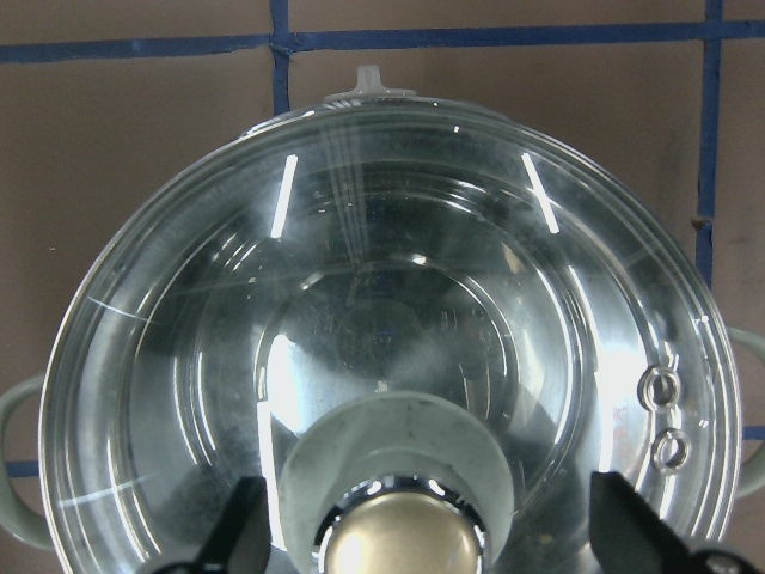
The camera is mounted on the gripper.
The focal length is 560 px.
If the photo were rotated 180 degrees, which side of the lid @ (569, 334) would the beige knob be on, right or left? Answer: right
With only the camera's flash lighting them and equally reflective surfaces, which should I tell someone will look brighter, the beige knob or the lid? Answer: the beige knob
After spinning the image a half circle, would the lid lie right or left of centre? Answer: left
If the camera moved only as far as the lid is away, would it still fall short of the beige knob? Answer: no
